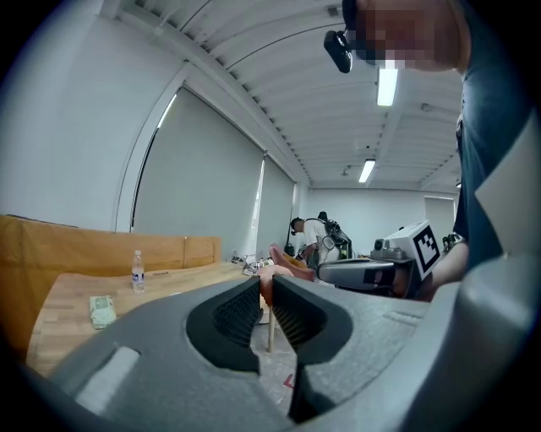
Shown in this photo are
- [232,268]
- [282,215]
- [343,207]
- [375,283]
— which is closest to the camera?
[375,283]

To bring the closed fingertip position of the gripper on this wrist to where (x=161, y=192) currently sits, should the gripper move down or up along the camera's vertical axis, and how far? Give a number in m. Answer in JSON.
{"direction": "up", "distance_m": 0.254}

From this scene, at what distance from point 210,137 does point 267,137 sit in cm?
110.2

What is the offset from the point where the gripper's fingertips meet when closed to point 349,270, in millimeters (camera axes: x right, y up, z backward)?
(101, -23, -40)

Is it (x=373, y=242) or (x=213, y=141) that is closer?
(x=213, y=141)

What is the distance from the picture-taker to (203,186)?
4.424ft

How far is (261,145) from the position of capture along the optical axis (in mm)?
2207

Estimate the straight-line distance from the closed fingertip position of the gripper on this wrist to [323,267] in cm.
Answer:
9.5

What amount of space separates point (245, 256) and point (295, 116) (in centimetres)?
242.7

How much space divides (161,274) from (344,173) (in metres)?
3.630

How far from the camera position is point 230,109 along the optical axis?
55.90 inches

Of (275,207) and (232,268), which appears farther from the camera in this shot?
(275,207)

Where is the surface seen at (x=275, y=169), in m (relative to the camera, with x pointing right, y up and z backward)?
(0.117, 1.046, -2.818)

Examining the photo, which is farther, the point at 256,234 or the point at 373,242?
the point at 373,242

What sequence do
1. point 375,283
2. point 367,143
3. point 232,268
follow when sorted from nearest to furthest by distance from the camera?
point 375,283
point 232,268
point 367,143

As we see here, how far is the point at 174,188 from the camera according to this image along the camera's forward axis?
1.057 metres

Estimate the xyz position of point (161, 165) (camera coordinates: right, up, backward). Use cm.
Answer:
(-99.1, 44.7, -90.9)

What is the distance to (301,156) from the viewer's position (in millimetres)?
3028

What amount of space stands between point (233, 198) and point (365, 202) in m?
4.287

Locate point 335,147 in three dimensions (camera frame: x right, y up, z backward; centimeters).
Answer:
(141.1, 146.9, -240.1)

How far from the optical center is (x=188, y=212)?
3.960ft

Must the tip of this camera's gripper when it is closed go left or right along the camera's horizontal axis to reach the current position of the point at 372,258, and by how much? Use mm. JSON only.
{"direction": "right", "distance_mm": 182}

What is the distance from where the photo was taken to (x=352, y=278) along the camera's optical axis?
0.147m

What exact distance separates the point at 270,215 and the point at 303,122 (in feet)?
6.352

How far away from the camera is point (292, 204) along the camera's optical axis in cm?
386.3

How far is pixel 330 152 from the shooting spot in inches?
102.90

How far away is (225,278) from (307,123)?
2537 mm
